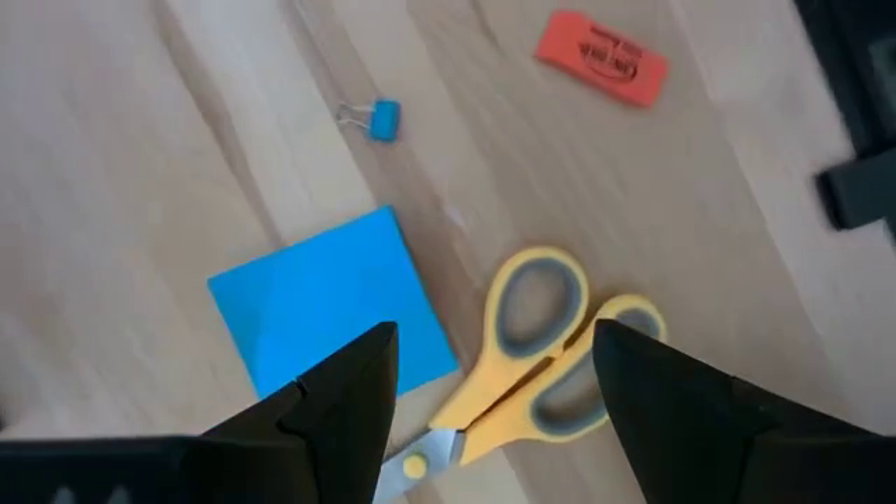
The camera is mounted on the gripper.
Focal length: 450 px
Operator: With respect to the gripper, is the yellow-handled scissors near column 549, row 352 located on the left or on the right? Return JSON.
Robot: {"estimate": "right"}
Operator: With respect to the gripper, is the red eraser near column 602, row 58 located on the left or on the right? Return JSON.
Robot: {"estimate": "right"}
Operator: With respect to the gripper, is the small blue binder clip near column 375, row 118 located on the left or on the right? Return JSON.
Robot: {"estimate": "left"}
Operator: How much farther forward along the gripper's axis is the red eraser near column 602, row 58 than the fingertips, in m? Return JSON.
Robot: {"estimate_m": 0.083}
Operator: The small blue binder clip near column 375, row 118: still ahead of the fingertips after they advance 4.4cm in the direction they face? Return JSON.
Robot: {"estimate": true}
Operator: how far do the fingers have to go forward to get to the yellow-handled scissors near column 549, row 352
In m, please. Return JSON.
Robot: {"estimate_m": 0.052}
